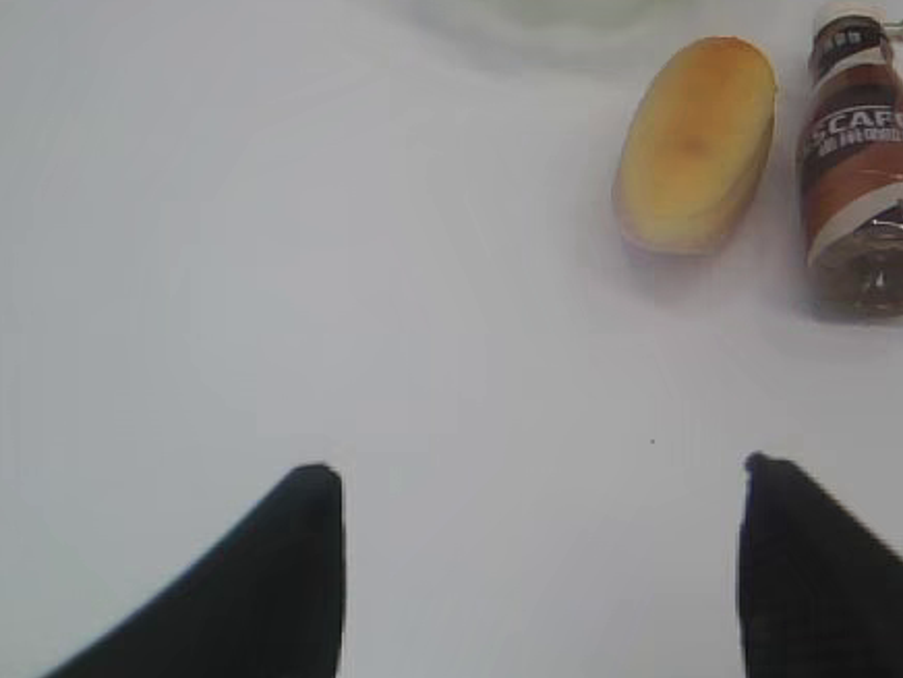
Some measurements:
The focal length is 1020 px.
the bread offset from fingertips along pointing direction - 30 centimeters
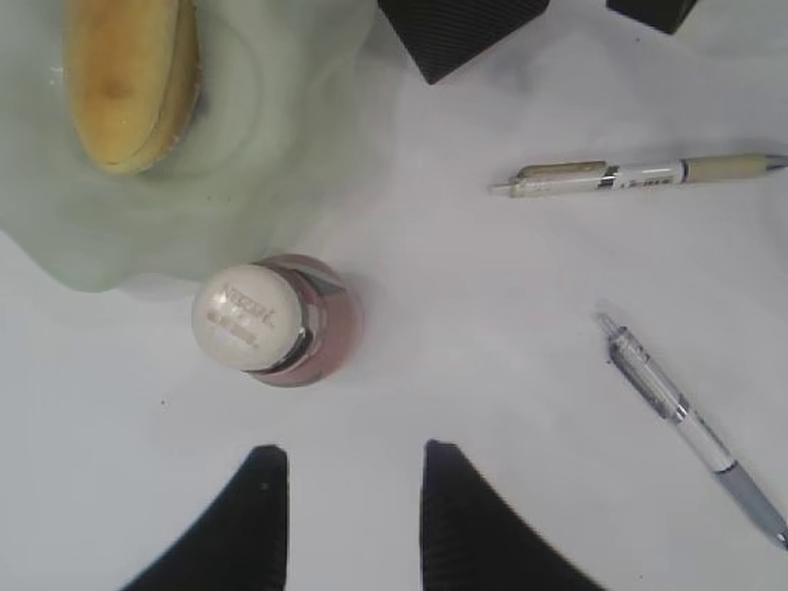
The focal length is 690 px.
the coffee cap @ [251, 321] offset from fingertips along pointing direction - 9 centimeters
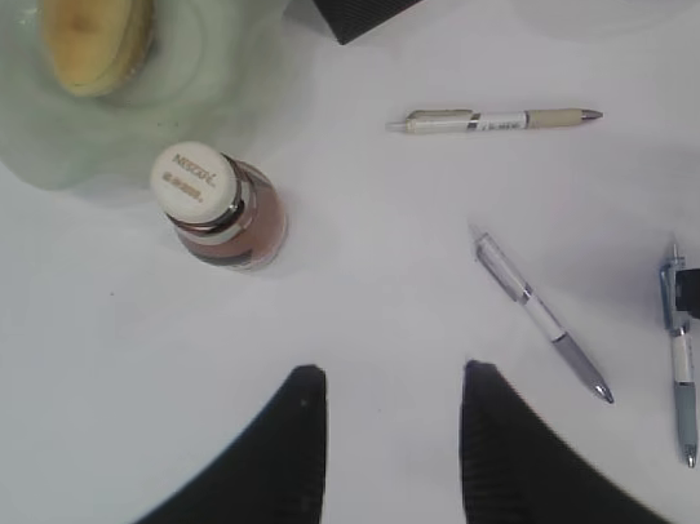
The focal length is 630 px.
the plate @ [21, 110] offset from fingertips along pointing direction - 29 centimeters
